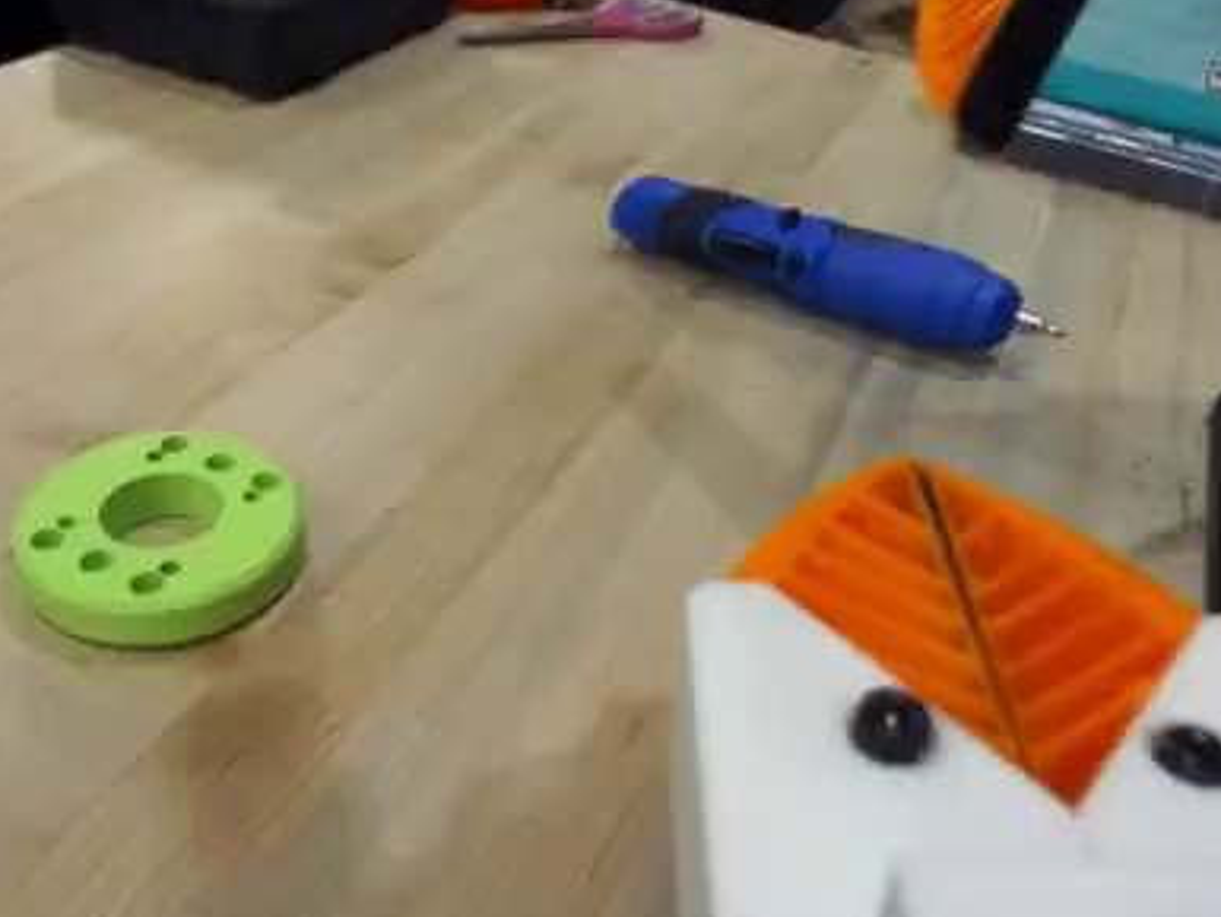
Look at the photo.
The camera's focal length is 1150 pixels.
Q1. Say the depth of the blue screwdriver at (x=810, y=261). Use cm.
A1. 55.1 cm

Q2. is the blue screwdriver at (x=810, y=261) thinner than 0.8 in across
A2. no

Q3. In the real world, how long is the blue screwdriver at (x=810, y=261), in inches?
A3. 9.2 in

